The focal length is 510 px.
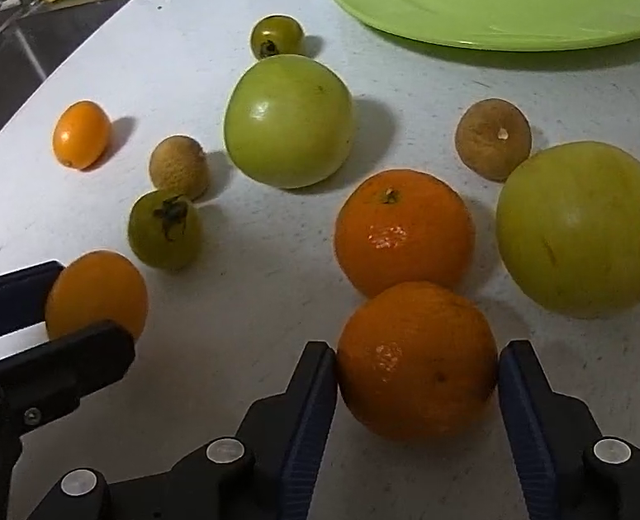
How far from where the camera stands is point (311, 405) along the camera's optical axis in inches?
3.90

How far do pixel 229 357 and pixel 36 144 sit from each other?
8.72 inches

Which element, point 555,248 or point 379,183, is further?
point 379,183

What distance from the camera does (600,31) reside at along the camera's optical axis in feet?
0.613

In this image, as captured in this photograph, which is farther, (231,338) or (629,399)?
(231,338)

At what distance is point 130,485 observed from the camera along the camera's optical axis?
81mm

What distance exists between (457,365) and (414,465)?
0.040m

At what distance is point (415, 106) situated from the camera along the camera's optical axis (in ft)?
0.689

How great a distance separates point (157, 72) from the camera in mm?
291

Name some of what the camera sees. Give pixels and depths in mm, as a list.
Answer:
- small oval orange kumquat (81, 134): 233 mm
- large yellow-green apple (582, 229): 111 mm

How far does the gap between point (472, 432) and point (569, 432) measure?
0.055 m

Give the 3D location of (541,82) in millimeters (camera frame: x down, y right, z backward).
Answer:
(-79, 97, -201)

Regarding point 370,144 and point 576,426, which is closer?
point 576,426

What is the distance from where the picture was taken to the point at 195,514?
2.73 inches

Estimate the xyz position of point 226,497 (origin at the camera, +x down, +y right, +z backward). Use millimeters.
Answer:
(39, -17, -76)

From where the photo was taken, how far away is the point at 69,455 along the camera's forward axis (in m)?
0.161

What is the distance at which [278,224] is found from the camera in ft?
0.632

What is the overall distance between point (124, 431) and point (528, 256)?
0.465 feet
